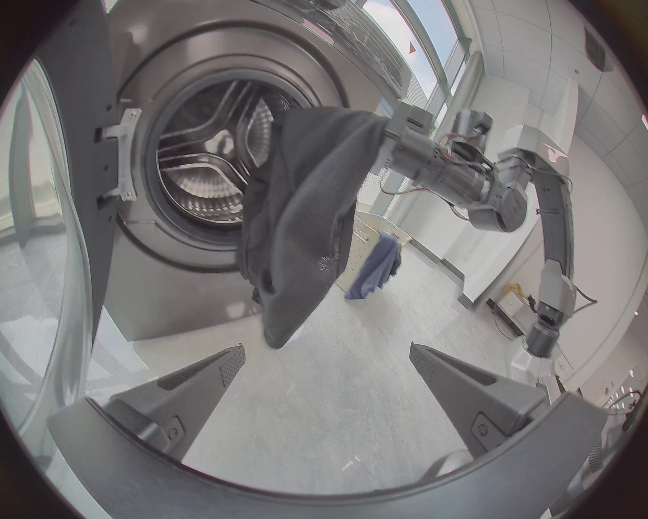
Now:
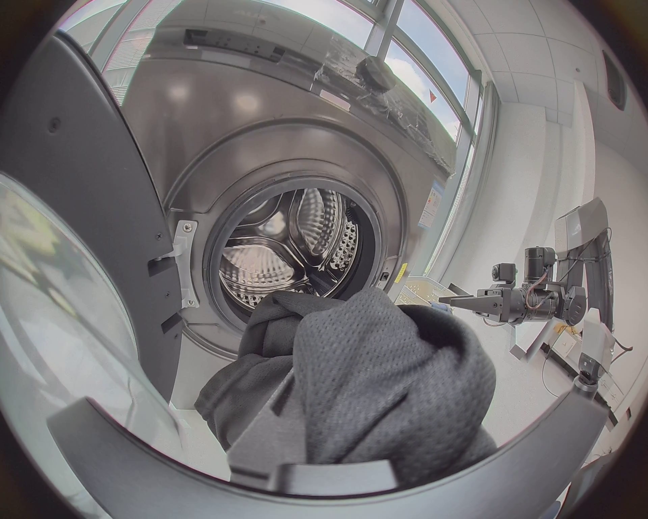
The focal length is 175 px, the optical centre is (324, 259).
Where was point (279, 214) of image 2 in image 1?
[228, 133]
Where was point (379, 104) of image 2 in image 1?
[325, 17]
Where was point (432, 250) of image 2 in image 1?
[391, 199]
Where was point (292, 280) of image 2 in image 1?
[241, 205]
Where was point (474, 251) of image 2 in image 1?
[431, 206]
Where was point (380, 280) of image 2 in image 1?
hidden
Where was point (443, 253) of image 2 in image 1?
[402, 203]
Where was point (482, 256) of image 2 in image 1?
[439, 211]
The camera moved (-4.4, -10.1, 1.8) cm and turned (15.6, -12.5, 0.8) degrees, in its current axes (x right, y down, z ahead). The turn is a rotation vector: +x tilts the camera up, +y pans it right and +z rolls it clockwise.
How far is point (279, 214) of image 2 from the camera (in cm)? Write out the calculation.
Match in image 1: (228, 133)
Lens distortion: too large to triangulate
Estimated depth ≈ 51.3 cm
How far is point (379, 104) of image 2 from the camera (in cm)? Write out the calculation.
Match in image 1: (325, 17)
Lens distortion: too large to triangulate
Estimated depth ≈ 20.0 cm
